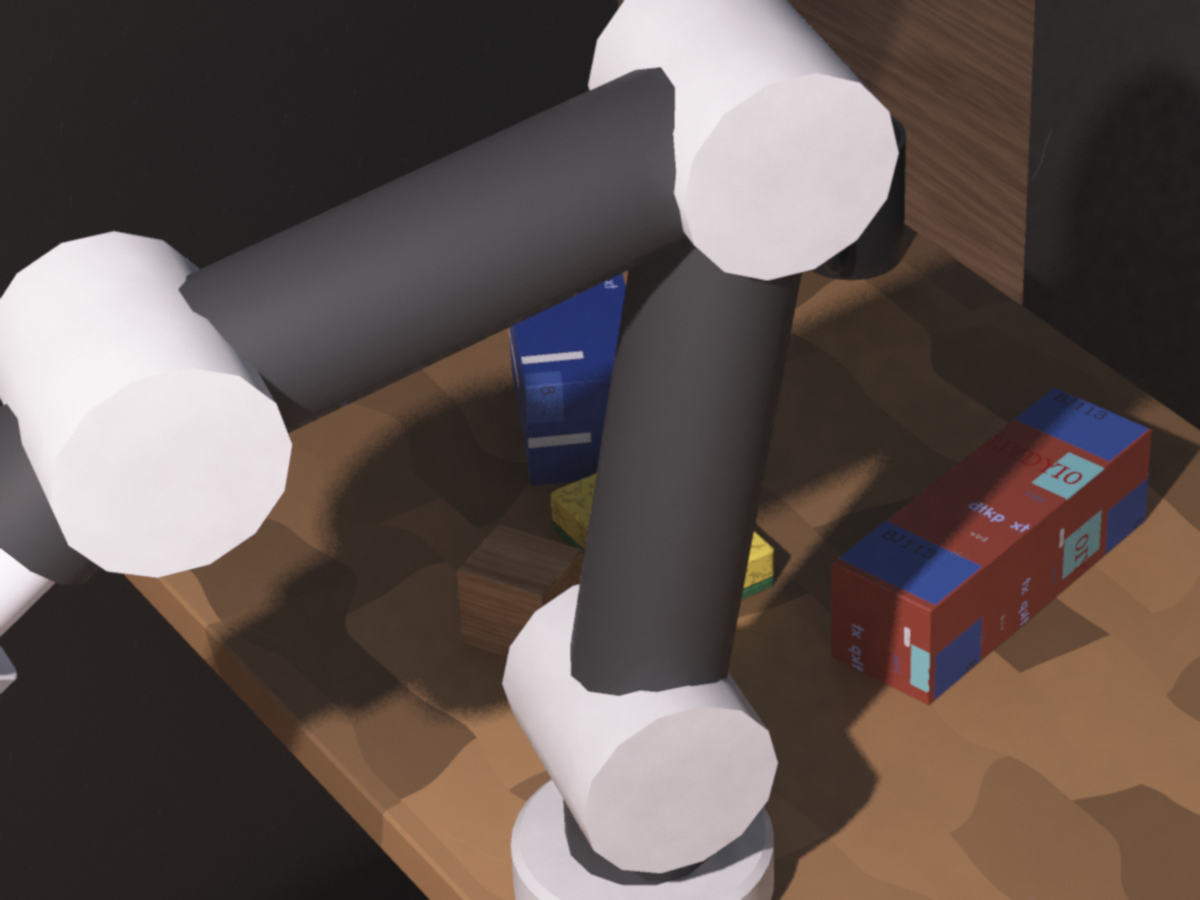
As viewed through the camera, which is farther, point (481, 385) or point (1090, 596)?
point (481, 385)

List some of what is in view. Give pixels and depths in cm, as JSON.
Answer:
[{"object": "block", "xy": [511, 585], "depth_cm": 188.5}]

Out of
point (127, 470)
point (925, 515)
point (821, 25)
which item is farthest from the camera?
point (821, 25)

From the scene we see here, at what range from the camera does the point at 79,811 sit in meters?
2.56

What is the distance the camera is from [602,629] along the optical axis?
1.65 m

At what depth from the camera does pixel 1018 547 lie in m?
1.88

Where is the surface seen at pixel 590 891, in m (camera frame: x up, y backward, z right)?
(-0.211, -1.718, -0.005)

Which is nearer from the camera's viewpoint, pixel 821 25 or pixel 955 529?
pixel 955 529

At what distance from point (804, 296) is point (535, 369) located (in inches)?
9.45

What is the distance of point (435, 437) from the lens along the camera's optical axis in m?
2.08

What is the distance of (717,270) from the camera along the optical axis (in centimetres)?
153.3

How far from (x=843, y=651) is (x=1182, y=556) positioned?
0.21m

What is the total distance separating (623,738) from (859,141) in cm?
31.1

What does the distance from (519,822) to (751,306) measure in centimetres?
34.2

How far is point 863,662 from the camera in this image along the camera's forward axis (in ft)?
6.20

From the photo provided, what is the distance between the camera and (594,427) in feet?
6.62

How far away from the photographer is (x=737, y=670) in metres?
1.90

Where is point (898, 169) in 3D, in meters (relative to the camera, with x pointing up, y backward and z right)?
(0.169, -2.164, 0.180)
